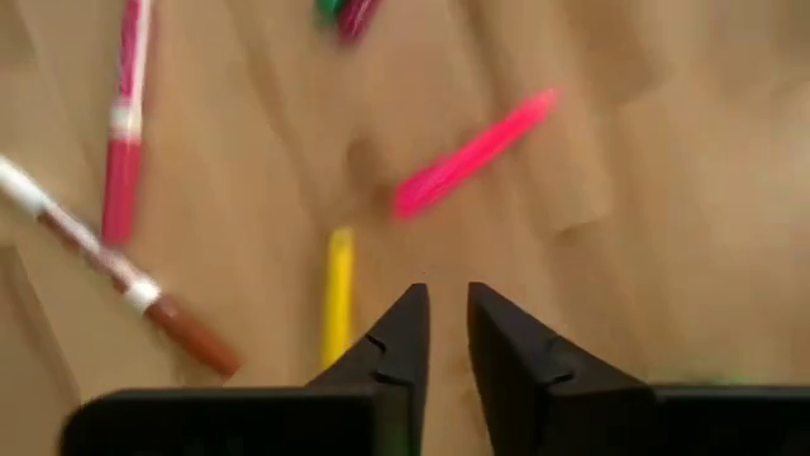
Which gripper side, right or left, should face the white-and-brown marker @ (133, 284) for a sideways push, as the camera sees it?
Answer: left
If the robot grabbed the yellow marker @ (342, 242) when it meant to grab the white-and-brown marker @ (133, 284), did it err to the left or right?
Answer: right
